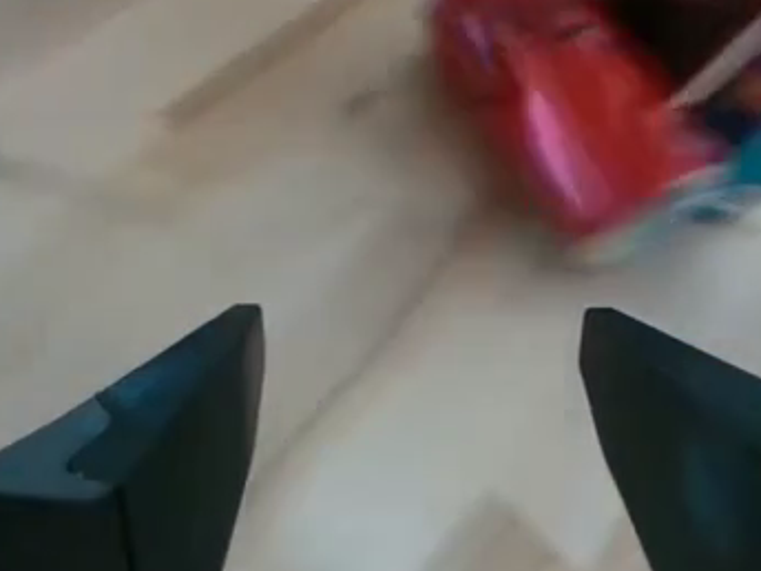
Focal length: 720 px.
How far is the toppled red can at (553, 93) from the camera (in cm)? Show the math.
Physical size ≈ 6.2 cm
Opposite edges: (491, 143), (624, 38)
Size in the image = √((624 − 491)² + (143 − 38)²) = 169 px
Depth = focal length × physical size / size in the image = 720 × 6.2 / 169 = 26.4 cm
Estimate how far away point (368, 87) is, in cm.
30.3
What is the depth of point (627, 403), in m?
0.090
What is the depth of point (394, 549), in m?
0.223
